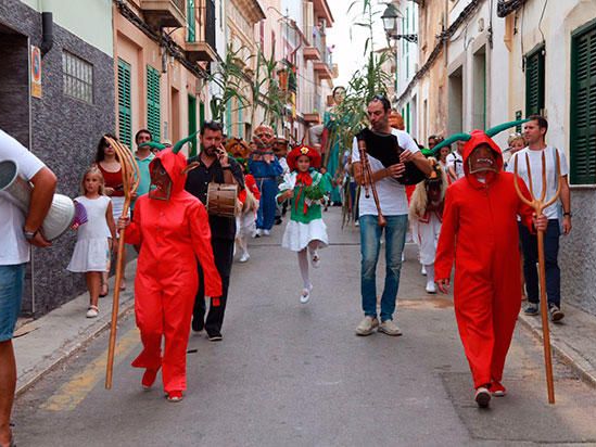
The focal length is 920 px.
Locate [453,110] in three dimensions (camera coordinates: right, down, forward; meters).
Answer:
(3.46, -2.53, 20.46)

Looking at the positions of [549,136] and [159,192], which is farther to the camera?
[549,136]

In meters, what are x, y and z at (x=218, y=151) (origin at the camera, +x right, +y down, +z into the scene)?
(-0.66, -0.60, 7.69)

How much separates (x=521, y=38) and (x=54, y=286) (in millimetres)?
6911

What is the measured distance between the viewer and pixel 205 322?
7876mm

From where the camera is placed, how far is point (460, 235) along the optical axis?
599cm

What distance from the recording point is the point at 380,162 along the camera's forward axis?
25.4 feet

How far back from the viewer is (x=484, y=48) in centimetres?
1569

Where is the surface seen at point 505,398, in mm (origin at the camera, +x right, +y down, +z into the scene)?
(1319, 1115, 5835)

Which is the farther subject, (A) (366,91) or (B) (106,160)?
(A) (366,91)

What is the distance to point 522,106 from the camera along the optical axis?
12.2 metres

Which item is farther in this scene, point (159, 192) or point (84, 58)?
point (84, 58)

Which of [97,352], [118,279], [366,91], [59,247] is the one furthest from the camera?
[366,91]

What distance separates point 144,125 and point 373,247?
8252 mm

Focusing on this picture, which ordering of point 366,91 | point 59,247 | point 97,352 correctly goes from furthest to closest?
point 366,91 > point 59,247 > point 97,352

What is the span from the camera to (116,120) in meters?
12.7

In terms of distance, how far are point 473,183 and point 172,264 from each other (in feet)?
6.61

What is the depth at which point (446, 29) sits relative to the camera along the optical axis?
19.8 metres

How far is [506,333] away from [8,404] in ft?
9.94

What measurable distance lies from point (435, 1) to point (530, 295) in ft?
48.5

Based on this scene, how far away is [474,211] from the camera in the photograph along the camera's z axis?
5.90 metres

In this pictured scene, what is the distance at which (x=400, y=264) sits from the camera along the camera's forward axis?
7.94m

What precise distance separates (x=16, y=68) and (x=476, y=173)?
16.0ft
